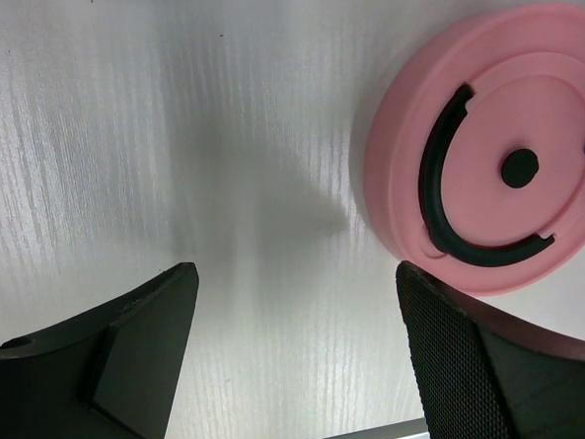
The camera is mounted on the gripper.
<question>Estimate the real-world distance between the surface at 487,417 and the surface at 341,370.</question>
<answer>Best guess: 5.1 inches.</answer>
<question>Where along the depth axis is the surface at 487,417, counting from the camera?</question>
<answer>3.0 inches or so.</answer>
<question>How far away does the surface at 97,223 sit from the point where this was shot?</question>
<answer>Maybe 5.7 inches.</answer>
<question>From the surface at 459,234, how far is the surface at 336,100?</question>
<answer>Somewhere around 3.1 inches.</answer>
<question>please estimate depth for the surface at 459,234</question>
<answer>Roughly 6.6 inches.</answer>
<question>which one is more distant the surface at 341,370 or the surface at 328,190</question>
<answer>The surface at 341,370 is further away.</answer>
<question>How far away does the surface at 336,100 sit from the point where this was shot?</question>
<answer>Approximately 5.9 inches.</answer>
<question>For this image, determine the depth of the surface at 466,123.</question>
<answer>Estimated at 5.9 inches.</answer>
